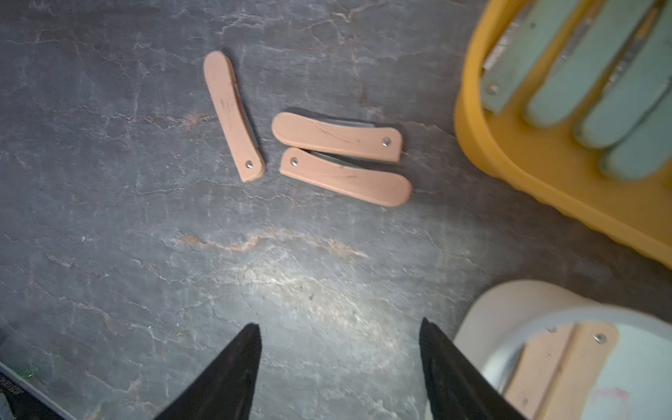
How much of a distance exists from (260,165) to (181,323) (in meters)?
0.163

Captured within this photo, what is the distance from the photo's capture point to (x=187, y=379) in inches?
8.90

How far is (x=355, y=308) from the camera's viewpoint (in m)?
0.186

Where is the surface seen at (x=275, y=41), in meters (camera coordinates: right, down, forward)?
(-0.048, -0.119, 0.183)

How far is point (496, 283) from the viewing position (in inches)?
6.45

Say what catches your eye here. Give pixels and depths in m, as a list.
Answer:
- mint-teal knives (589,73): 0.137 m

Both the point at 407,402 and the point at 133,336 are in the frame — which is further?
the point at 133,336

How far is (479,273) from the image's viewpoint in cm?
16.5

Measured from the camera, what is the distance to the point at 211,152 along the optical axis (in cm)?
20.2

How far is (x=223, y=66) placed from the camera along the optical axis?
185mm

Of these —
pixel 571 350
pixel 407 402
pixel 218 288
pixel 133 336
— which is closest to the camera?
pixel 571 350

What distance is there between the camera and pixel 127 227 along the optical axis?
8.95 inches

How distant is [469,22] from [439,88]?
1.66 inches

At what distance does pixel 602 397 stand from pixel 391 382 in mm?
137

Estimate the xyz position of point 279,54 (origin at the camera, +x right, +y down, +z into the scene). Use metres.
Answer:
(-0.044, -0.109, 0.183)

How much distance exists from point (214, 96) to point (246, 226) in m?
0.101

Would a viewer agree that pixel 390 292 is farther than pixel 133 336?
No

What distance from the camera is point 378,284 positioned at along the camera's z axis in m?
0.181
